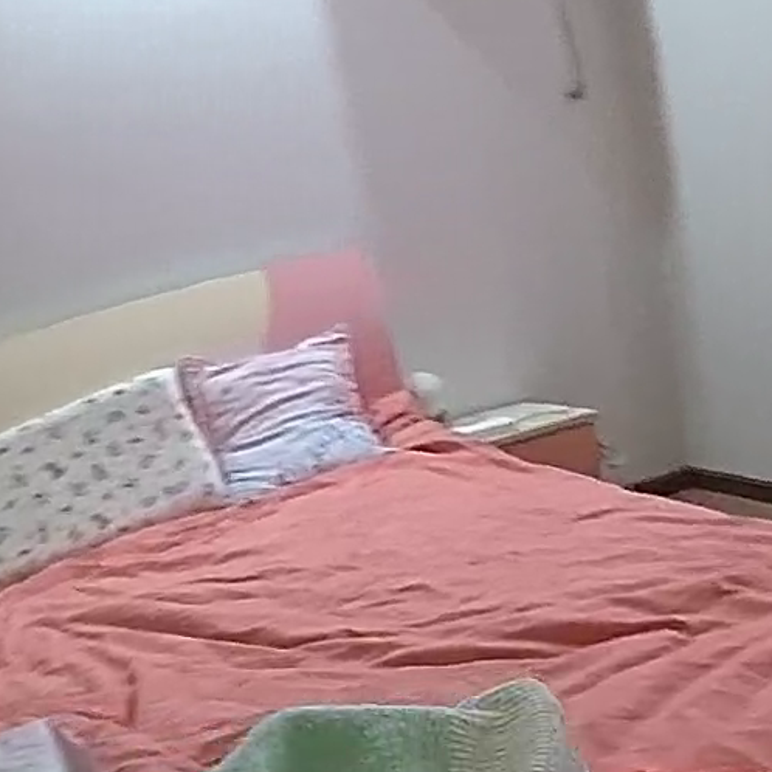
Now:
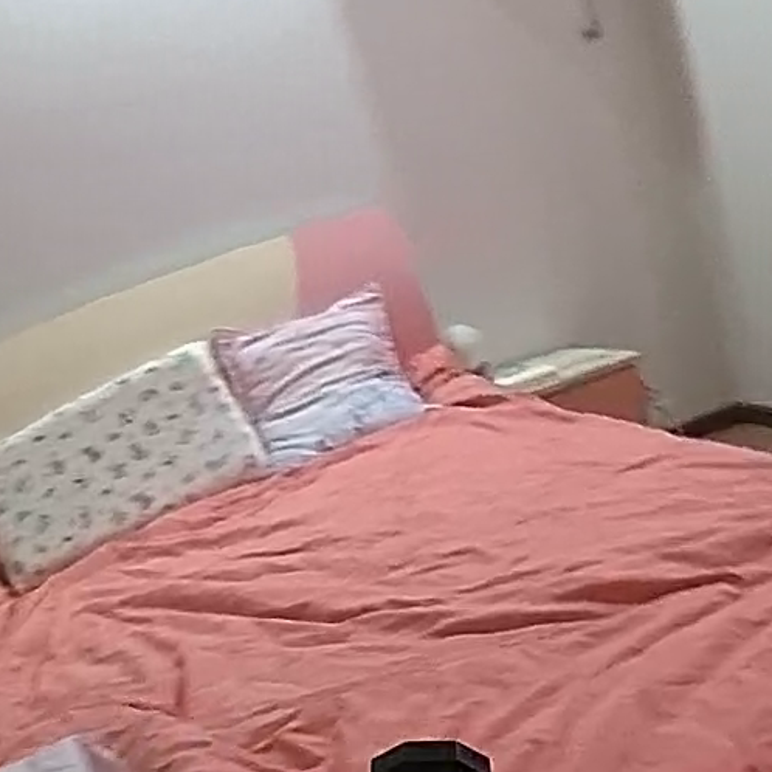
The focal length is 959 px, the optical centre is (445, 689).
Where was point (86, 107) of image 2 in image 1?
[77, 126]
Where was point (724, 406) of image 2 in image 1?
[676, 470]
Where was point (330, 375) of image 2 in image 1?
[293, 412]
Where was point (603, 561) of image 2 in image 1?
[554, 604]
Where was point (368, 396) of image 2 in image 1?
[328, 434]
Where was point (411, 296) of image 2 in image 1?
[378, 340]
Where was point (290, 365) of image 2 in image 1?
[255, 398]
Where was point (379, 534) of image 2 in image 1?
[333, 567]
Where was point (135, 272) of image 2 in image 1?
[111, 294]
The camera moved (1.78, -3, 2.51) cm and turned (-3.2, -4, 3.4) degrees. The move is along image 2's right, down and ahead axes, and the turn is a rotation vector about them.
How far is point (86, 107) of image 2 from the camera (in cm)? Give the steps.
Same point in image 1: (77, 126)
Lens distortion: too large to triangulate
Depth by eye ≈ 199.5 cm
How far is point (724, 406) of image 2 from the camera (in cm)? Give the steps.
Same point in image 1: (676, 470)
Lens distortion: too large to triangulate
Depth by eye ≈ 313.7 cm
